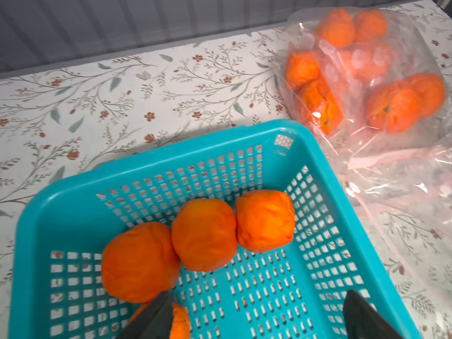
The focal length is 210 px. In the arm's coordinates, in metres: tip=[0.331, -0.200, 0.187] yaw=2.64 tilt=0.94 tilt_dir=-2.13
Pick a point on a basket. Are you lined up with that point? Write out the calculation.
Basket: pixel (51, 201)
Spot straight below the gripper: (245, 297)
Offset right in the picture ≈ -0.160 m
Offset up in the picture ≈ 0.066 m
Picture right, in the arm's axes = (cos(yaw), sin(yaw)) = (cos(2.64), sin(2.64)) = (-0.877, 0.481)
Picture up, in the arm's axes = (-sin(yaw), cos(yaw)) = (-0.481, -0.877)
Move = offset right × picture right + offset up × picture up = -0.160 × (-0.877, 0.481) + 0.066 × (-0.481, -0.877) = (0.109, -0.135) m
New position = tip + move = (0.331, -0.200) + (0.109, -0.135) = (0.440, -0.335) m
Length of the move = √(0.109² + (-0.135)²) = 0.174 m
Lined up (within 0.02 m)? 0.174 ≥ 0.02, so no
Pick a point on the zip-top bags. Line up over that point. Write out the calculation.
Zip-top bags: pixel (363, 74)
Spot straight below the gripper: (245, 297)
Offset right in the picture ≈ 0.179 m
Offset up in the picture ≈ 0.295 m
Picture right, in the arm's axes = (cos(yaw), sin(yaw)) = (cos(2.64), sin(2.64)) = (-0.877, 0.481)
Picture up, in the arm's axes = (-sin(yaw), cos(yaw)) = (-0.481, -0.877)
Move = offset right × picture right + offset up × picture up = 0.179 × (-0.877, 0.481) + 0.295 × (-0.481, -0.877) = (-0.299, -0.173) m
New position = tip + move = (0.331, -0.200) + (-0.299, -0.173) = (0.032, -0.373) m
Length of the move = √((-0.299)² + (-0.173)²) = 0.345 m
Already lined up (within 0.02 m)? 0.345 ≥ 0.02, so no
